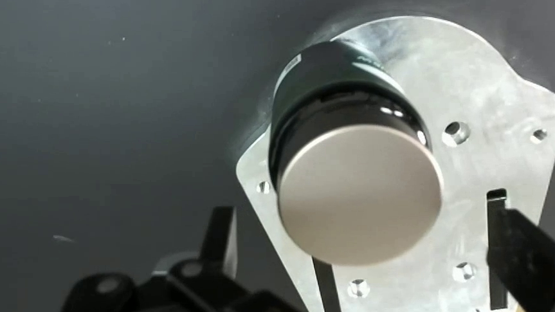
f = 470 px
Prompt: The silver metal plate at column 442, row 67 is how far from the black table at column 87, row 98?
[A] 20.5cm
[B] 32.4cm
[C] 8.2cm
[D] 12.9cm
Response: [A] 20.5cm

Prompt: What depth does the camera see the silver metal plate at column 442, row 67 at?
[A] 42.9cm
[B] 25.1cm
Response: [B] 25.1cm

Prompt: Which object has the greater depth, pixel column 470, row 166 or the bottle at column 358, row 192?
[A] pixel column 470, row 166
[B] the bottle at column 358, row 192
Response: [A] pixel column 470, row 166

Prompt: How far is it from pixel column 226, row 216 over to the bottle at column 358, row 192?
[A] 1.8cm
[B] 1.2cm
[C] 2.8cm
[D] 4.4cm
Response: [D] 4.4cm

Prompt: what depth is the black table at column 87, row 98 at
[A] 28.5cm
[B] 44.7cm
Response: [A] 28.5cm

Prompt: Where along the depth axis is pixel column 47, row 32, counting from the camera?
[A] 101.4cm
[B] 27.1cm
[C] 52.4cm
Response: [B] 27.1cm

